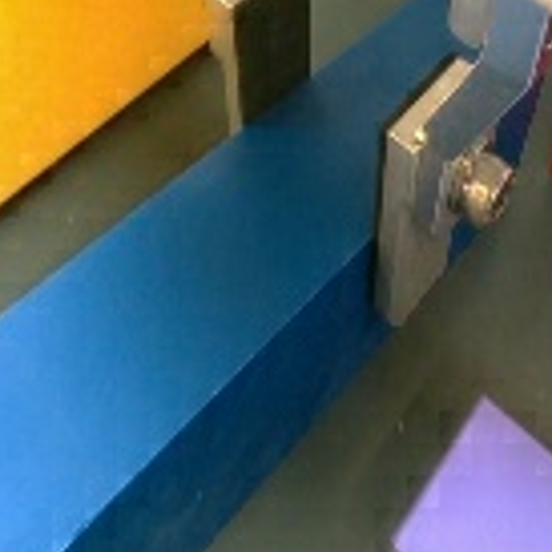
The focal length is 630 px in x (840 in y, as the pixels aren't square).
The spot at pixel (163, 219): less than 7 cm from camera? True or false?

false

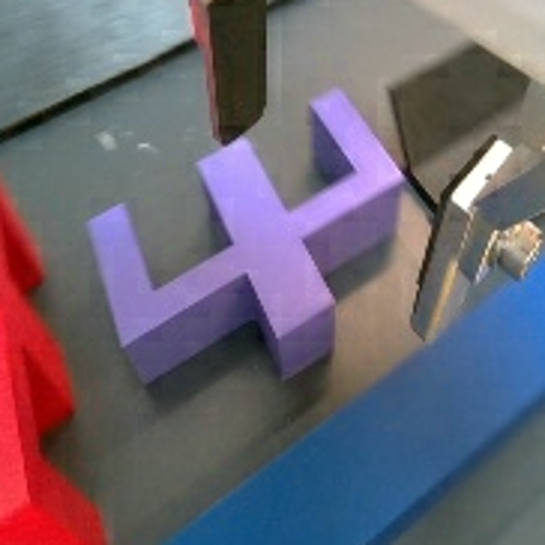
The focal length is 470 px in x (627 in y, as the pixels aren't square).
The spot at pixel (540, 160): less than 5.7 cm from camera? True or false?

false

